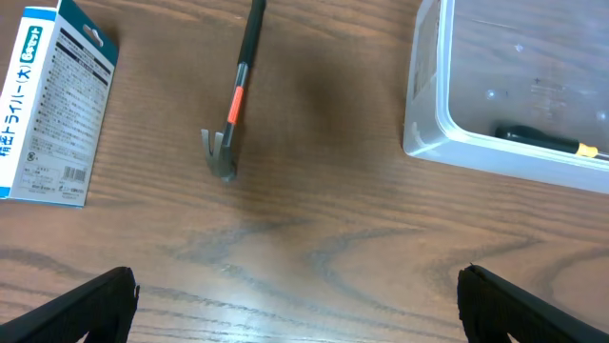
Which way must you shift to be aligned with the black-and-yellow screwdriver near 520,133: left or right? Right
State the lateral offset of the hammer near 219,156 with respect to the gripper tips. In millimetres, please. 72 millimetres left
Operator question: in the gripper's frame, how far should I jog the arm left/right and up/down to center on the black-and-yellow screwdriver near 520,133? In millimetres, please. 212 millimetres right, 27 millimetres down
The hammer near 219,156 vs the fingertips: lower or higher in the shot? Higher
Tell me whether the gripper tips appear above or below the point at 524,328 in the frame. Above
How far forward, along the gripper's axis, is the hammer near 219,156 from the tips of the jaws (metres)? 0.166 metres
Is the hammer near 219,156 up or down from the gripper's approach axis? Down
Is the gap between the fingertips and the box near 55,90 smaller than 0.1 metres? No
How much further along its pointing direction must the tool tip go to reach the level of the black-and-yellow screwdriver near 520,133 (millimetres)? 217 millimetres
